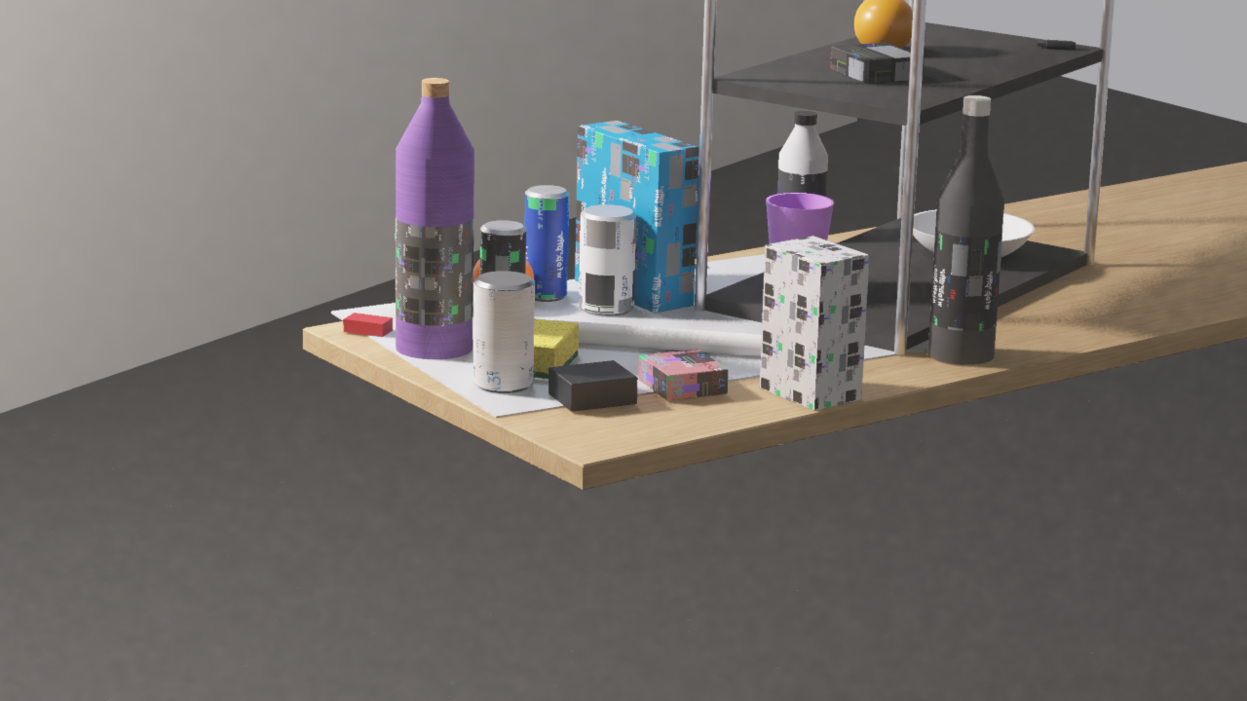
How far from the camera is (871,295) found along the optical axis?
341.9 centimetres

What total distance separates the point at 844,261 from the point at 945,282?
22.0 centimetres

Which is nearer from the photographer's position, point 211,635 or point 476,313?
point 476,313

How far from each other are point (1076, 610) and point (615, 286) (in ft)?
5.750

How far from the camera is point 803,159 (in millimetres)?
3609

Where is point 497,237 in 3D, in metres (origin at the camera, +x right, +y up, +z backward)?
(-0.143, 0.129, -3.210)

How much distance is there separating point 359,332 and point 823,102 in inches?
23.49

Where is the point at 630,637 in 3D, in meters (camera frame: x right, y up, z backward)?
(0.012, -0.475, -4.673)

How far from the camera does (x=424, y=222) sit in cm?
313.7

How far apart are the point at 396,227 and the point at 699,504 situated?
2.188 metres

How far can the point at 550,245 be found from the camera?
11.124ft

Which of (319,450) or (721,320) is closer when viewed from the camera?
(721,320)

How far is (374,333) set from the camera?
326.2 centimetres

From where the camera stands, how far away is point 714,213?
734.1 cm

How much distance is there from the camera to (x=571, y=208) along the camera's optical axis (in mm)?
7251

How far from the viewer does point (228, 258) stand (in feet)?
20.249

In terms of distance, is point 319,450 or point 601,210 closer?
point 601,210
